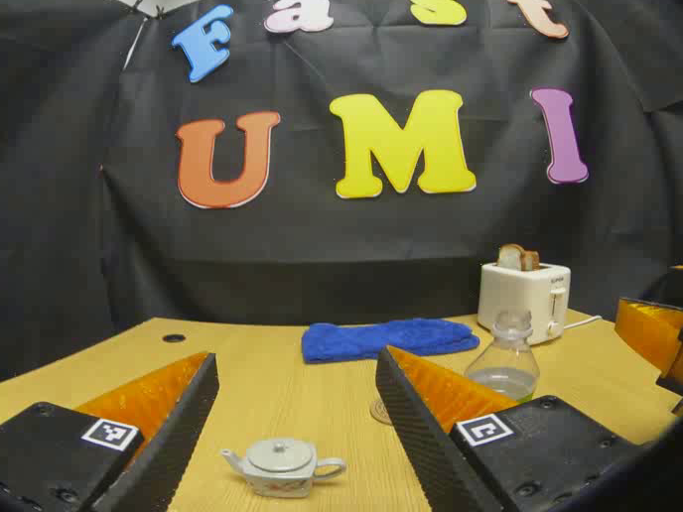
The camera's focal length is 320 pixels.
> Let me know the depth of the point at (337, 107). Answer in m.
roughly 0.746 m
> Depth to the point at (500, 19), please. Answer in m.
roughly 0.693 m
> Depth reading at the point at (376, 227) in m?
roughly 0.745 m
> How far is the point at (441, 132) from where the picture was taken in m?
roughly 0.720 m
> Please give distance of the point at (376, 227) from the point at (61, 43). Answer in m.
roughly 1.216 m
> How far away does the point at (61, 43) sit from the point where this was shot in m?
roughly 0.471 m
